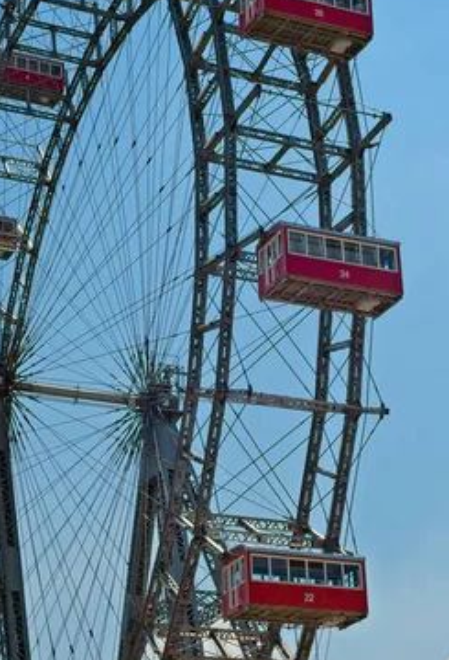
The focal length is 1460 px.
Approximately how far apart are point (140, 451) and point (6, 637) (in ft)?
20.1

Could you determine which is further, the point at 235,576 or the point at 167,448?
the point at 167,448

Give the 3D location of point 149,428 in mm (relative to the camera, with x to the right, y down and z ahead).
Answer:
(-1960, 2559, 38199)

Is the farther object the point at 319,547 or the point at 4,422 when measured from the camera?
the point at 4,422

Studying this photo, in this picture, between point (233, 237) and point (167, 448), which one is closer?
point (233, 237)

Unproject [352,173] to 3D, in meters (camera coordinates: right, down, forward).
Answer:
(3.12, -3.81, 35.74)

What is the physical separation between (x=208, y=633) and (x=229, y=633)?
52 centimetres

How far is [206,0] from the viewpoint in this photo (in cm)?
3528

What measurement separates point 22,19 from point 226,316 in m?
17.7

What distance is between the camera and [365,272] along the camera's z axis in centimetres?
3247

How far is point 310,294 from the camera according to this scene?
32480 mm

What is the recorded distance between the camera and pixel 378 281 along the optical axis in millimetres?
32493

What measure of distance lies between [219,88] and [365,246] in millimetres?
5170

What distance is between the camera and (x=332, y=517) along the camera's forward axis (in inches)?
1324

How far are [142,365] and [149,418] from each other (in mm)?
1497

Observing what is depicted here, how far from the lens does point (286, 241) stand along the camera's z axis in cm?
3157

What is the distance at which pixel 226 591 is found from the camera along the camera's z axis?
3141 cm

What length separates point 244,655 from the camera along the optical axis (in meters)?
33.9

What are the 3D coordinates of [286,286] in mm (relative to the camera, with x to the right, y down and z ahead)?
(1355, -935, 31869)

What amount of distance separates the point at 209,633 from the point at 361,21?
48.2 ft

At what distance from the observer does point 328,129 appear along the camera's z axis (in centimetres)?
3648
